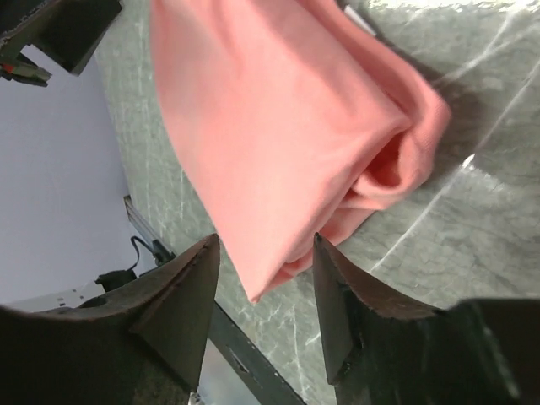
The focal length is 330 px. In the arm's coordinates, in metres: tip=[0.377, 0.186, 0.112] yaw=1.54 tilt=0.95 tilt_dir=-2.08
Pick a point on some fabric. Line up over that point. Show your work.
Fabric: at (302, 126)
Going straight down, the gripper lands at: (363, 197)
Offset right in the picture ≈ -0.045 m
Offset up in the picture ≈ 0.033 m
Picture right, in the arm's axes = (cos(yaw), sin(yaw)) = (cos(1.54), sin(1.54)) = (0.031, 1.000)
Picture up, in the arm's axes = (-sin(yaw), cos(yaw)) = (-1.000, 0.031)
Move = offset right × picture right + offset up × picture up = -0.045 × (0.031, 1.000) + 0.033 × (-1.000, 0.031) = (-0.034, -0.044) m
Target = tip + move = (0.377, 0.186) + (-0.034, -0.044) = (0.343, 0.142) m
Length of the move = √((-0.034)² + (-0.044)²) = 0.056 m
Already lined up (within 0.02 m)? 0.056 ≥ 0.02, so no
